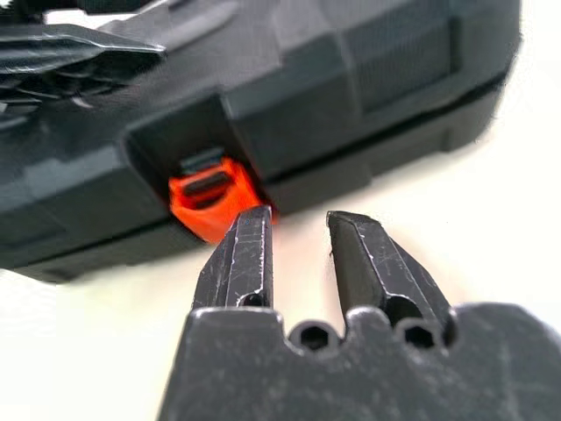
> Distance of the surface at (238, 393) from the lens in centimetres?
4.5 centimeters or so.
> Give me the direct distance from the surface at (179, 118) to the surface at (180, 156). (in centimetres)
Estimated: 1.3 centimeters.
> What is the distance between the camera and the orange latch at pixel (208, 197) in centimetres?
The depth is 11.2 centimeters.
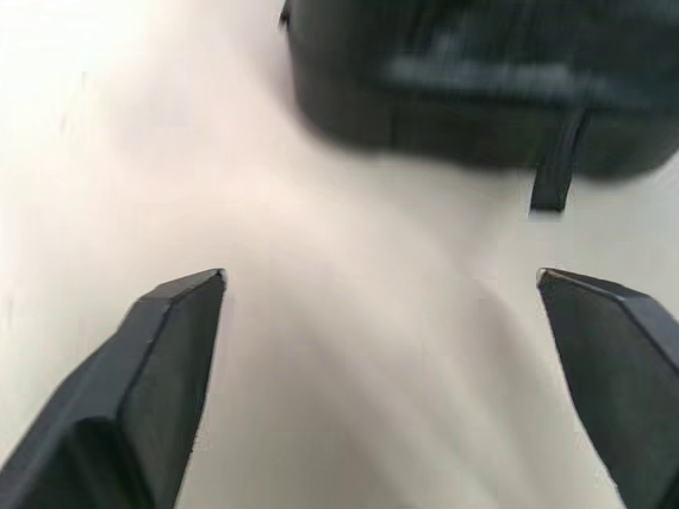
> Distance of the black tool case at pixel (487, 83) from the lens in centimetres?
12.4 centimeters or so.
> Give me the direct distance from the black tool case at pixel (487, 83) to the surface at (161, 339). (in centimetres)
Estimated: 10.3 centimeters.
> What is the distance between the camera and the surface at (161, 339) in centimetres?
The depth is 6.9 centimeters.
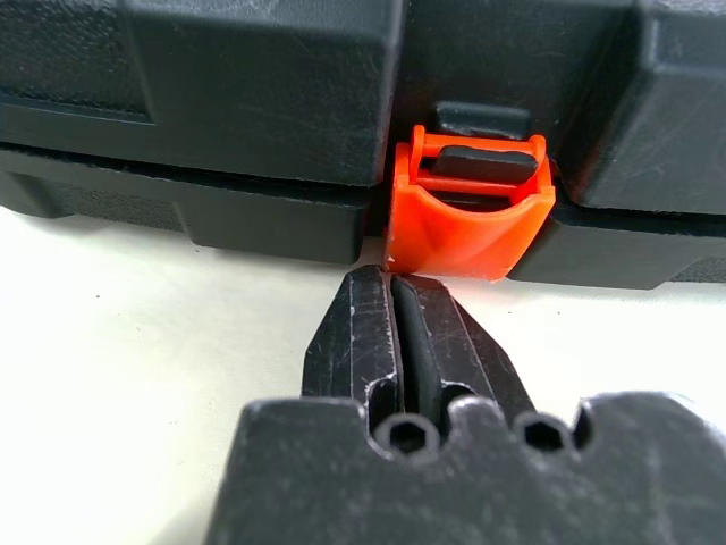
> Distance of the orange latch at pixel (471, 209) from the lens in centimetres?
7.6 centimeters or so.
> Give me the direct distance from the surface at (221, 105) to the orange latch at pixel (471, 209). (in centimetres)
Estimated: 4.3 centimeters.
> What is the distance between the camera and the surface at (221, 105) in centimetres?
The depth is 6.4 centimeters.
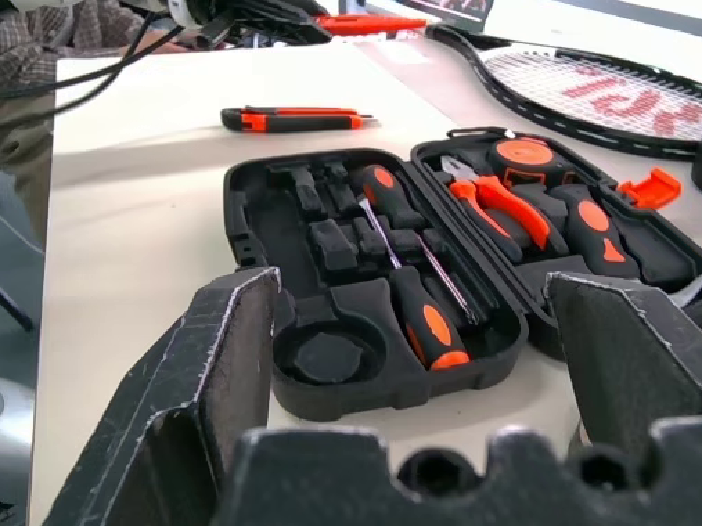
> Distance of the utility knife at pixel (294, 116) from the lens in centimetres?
54.1 centimeters or so.
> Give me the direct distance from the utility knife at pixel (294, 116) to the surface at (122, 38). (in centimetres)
Estimated: 92.1 centimeters.
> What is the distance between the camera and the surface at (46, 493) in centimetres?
The depth is 23.2 centimeters.
